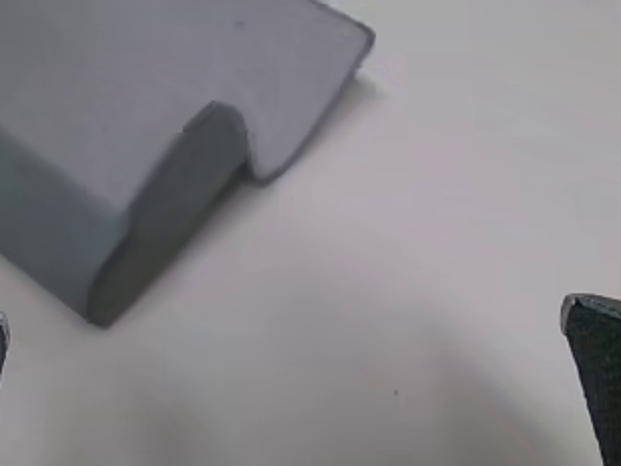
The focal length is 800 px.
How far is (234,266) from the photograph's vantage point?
0.190 m

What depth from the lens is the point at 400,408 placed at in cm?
17.4

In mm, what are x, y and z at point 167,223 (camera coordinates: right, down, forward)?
(-34, -2, 185)

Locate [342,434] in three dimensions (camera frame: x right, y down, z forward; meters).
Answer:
(0.007, 0.043, 0.167)

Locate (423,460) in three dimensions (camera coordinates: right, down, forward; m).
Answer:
(0.023, 0.047, 0.166)

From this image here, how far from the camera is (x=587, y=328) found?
101 millimetres

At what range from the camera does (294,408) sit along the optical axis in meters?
0.169

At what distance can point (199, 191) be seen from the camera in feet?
0.634

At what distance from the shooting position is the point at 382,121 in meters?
0.235

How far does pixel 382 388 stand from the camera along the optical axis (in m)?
0.177

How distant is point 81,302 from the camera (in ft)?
0.552

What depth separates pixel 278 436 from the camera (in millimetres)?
163
